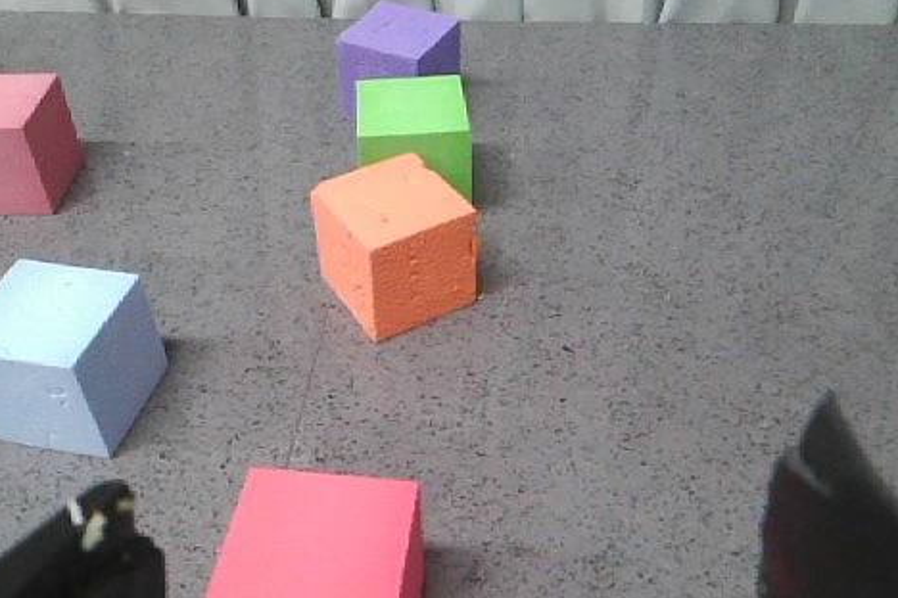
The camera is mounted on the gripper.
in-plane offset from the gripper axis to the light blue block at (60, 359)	left: 15.8 centimeters / down: 9.4 centimeters
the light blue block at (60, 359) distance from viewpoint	38.7 centimeters
